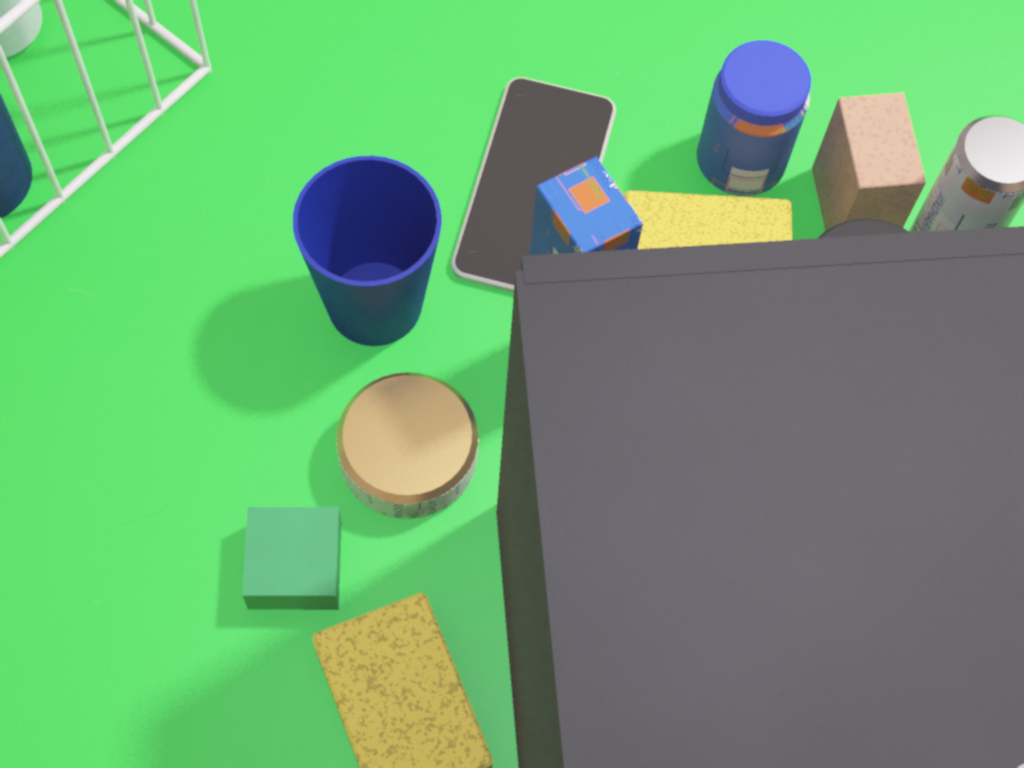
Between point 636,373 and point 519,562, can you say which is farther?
point 519,562

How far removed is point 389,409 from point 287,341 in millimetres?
97

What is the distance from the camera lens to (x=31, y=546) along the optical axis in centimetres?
98.5

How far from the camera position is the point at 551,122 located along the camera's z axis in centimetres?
110.8

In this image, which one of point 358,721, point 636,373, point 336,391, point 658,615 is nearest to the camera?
point 658,615

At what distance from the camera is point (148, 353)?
1.038m

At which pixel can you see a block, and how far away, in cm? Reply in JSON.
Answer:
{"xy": [292, 558], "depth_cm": 95.7}

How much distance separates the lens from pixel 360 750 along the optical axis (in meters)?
0.915

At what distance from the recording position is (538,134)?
1104 millimetres

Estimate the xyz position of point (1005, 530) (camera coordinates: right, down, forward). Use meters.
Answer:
(0.202, 0.060, 0.675)

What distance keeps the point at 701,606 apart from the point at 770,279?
0.152 meters

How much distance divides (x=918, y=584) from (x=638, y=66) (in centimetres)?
56.6

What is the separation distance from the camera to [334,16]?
1146 mm

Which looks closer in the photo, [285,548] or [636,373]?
[636,373]

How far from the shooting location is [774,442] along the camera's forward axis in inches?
27.04

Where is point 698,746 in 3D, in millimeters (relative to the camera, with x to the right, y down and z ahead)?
(72, 139, 635)

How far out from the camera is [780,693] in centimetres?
64.4

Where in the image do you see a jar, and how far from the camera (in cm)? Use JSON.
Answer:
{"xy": [753, 117], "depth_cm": 101.3}

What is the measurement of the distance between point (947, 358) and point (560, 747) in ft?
0.772
